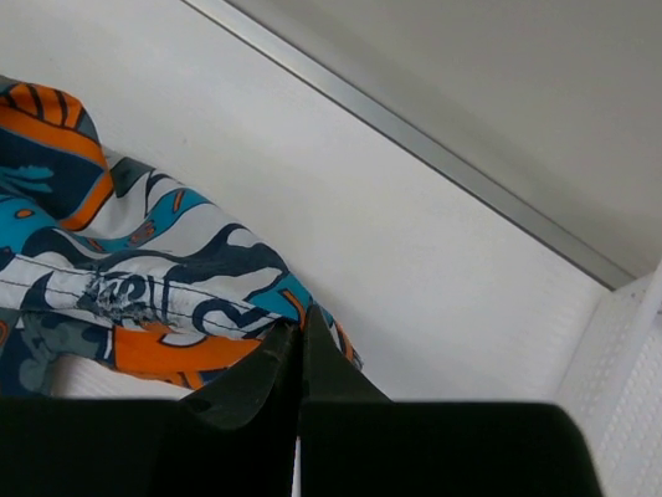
Estimate how far from the lens the cloth @ x=66, y=269 is.
Roughly 30.1 cm.
Can you tell me whether the spot at x=292, y=358 or the spot at x=329, y=40 is closer to the camera?
The spot at x=292, y=358.
I'd like the distance from the camera to the spot at x=118, y=16.
Roughly 40.8 cm.
Give the depth of the spot at x=534, y=24 relative to the camera.
Roughly 27.5 cm.
